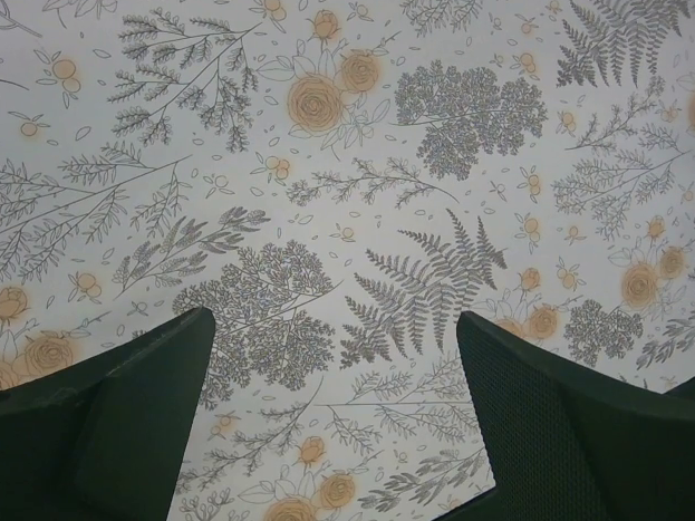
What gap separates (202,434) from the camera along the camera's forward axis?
0.971 feet

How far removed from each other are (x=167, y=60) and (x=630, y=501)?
0.312 metres

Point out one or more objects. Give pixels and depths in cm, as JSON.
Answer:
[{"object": "floral cloth", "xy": [345, 162], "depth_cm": 31.4}]

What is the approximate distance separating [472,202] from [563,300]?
0.121 m

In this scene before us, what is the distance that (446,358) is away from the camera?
345 millimetres

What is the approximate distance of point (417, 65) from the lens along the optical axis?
1.069 feet

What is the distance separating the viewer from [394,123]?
32.3 centimetres

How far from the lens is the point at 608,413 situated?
6.8 cm

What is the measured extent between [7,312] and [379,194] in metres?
0.254

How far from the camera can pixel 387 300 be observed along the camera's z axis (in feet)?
1.078

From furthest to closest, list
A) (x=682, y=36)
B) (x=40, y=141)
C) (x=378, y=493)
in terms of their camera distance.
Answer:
1. (x=682, y=36)
2. (x=378, y=493)
3. (x=40, y=141)

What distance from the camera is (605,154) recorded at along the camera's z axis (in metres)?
0.377

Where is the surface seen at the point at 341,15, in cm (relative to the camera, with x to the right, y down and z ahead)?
(-0.4, -17.3, 30.8)

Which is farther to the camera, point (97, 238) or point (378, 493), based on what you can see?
point (378, 493)

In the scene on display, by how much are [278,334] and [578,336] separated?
0.259 metres

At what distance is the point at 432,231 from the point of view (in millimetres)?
336

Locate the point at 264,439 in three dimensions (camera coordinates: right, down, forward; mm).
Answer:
(-59, 127, 308)

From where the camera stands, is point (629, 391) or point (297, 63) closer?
point (629, 391)
